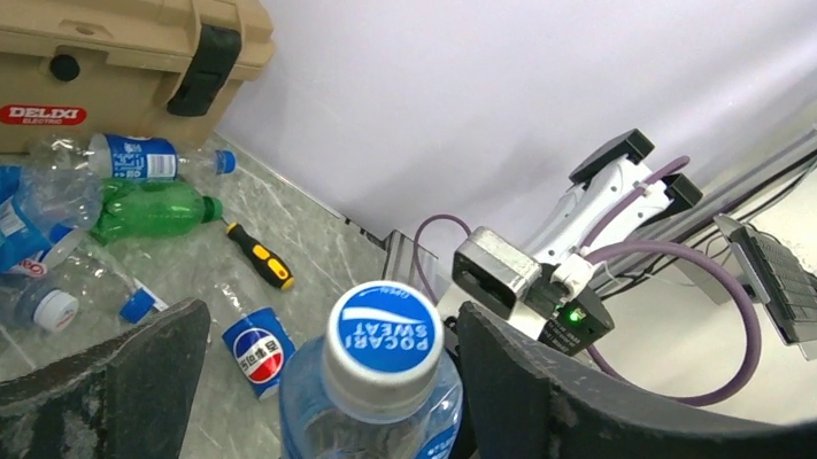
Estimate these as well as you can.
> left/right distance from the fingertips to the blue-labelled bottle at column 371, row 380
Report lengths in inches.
0.4 in to the right
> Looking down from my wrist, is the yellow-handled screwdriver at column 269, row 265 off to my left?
Yes
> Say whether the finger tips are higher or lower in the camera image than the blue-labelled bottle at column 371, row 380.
Higher
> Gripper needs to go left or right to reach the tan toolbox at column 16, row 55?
Left
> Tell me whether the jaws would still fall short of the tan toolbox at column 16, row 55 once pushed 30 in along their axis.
No
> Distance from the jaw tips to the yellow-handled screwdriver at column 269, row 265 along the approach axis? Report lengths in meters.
0.276 m
